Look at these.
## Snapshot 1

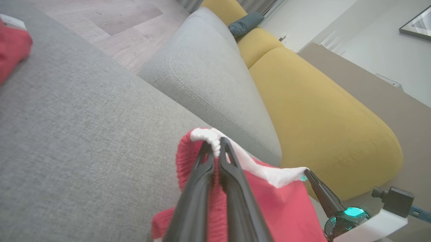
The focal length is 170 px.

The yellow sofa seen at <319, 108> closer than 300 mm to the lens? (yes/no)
no
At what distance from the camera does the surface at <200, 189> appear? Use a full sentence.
The distance between the lens and the surface at <200, 189> is 68 mm.
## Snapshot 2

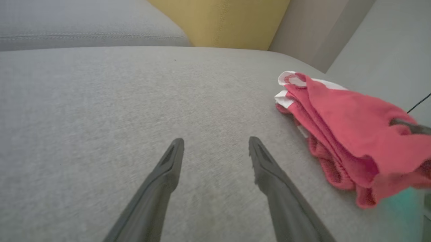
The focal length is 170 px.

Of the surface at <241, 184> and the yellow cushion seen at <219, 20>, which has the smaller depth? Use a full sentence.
Depth-wise, of the surface at <241, 184> and the yellow cushion seen at <219, 20>, the nearer is the surface at <241, 184>.
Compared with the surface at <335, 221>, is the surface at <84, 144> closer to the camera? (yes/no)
yes
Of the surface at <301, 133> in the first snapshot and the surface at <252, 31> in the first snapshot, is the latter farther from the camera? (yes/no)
yes
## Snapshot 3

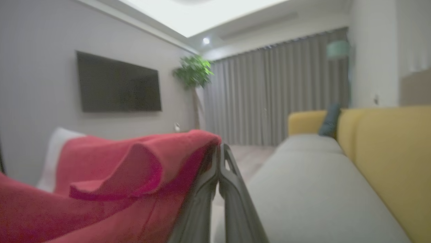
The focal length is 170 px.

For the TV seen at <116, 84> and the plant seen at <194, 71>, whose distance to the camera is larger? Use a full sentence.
Of the TV seen at <116, 84> and the plant seen at <194, 71>, the one sitting further away is the plant.
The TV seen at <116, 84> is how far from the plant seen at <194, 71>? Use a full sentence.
Taking depth into account, the plant seen at <194, 71> and the TV seen at <116, 84> are 1556 mm apart.
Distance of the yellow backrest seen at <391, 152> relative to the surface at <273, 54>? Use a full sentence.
The distance from the surface at <273, 54> to the yellow backrest seen at <391, 152> is 3370 mm.
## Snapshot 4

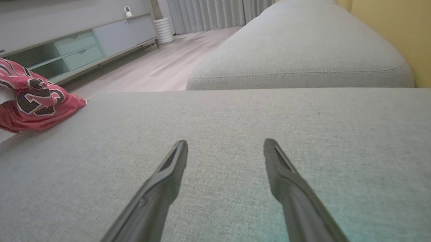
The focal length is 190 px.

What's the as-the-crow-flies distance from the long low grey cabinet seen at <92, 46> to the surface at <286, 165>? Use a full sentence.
The long low grey cabinet seen at <92, 46> and the surface at <286, 165> are 2578 mm apart.
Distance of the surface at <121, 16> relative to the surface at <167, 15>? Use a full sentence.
A straight line from the surface at <167, 15> to the surface at <121, 16> would be 1031 mm long.
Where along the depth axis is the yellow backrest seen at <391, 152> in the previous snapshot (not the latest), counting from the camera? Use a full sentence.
The yellow backrest seen at <391, 152> in the previous snapshot (not the latest) has a depth from the camera of 621 mm.
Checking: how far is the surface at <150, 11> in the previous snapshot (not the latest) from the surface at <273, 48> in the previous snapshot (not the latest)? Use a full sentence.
The real-world distance between the surface at <150, 11> in the previous snapshot (not the latest) and the surface at <273, 48> in the previous snapshot (not the latest) is approximately 2394 mm.
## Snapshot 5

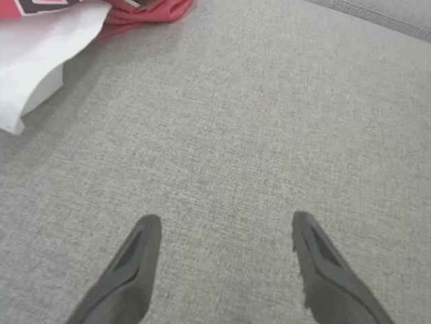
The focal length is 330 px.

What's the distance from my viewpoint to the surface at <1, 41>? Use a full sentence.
Along the camera's viewing axis, the surface at <1, 41> is 186 mm out.
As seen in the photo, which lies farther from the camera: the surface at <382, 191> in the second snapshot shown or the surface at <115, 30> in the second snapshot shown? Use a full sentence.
Between the surface at <382, 191> in the second snapshot shown and the surface at <115, 30> in the second snapshot shown, the one lying at greater depth is the surface at <115, 30> in the second snapshot shown.
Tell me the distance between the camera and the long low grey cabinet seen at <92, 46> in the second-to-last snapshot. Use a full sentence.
The distance between the camera and the long low grey cabinet seen at <92, 46> in the second-to-last snapshot comes out to 2106 mm.
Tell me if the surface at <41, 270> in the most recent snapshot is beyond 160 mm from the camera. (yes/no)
no
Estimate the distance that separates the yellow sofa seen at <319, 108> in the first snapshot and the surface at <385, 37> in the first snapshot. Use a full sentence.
Between the yellow sofa seen at <319, 108> in the first snapshot and the surface at <385, 37> in the first snapshot, the distance is 1300 mm.
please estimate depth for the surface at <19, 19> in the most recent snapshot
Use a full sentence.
The camera is separated from the surface at <19, 19> in the most recent snapshot by 192 mm.
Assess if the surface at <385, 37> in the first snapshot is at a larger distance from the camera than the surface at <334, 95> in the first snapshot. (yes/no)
yes
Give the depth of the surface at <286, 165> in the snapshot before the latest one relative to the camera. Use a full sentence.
The surface at <286, 165> in the snapshot before the latest one has a depth from the camera of 84 mm.
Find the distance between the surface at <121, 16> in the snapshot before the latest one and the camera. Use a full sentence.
From where the picture was taken, the surface at <121, 16> in the snapshot before the latest one is about 2800 mm away.
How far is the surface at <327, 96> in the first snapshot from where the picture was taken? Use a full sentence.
The surface at <327, 96> in the first snapshot has a depth from the camera of 698 mm.
